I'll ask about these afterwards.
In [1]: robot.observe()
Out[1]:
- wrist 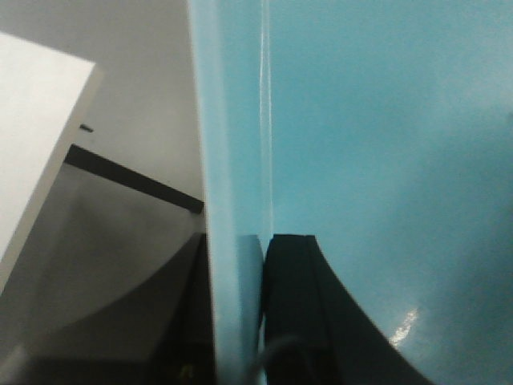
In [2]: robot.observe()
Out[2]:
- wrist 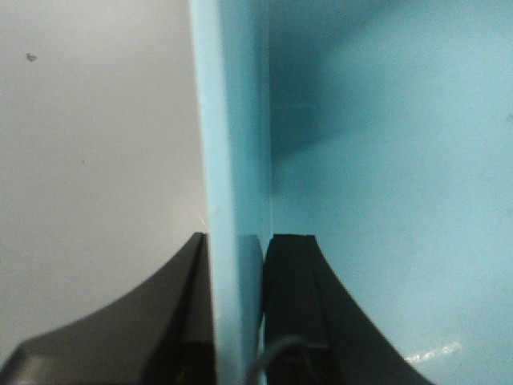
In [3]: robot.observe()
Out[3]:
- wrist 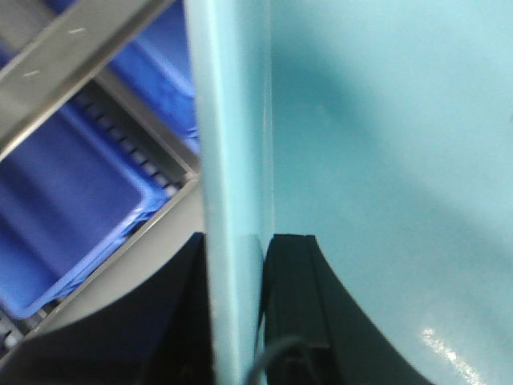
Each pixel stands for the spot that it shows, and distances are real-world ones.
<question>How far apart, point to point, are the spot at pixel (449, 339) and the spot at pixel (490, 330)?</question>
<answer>16 mm</answer>
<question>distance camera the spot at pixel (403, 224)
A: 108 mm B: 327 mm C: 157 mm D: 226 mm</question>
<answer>C</answer>
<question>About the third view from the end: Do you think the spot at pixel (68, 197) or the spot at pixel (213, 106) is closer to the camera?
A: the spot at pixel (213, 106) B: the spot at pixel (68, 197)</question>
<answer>A</answer>
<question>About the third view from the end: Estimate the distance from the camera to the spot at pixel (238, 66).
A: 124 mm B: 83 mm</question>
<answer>A</answer>
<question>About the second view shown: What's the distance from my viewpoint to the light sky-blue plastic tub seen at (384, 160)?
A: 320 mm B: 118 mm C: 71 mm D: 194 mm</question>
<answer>D</answer>
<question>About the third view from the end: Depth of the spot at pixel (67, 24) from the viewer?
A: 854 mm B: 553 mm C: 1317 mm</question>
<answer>C</answer>
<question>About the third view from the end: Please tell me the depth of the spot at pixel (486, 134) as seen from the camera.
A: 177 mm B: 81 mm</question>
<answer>A</answer>
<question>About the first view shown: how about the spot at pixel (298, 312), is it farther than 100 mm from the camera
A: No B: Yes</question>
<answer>A</answer>
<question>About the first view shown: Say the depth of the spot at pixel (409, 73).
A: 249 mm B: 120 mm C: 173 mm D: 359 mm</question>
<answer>C</answer>
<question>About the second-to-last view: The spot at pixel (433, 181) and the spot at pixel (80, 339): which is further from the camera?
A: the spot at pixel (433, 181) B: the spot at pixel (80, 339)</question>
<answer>A</answer>
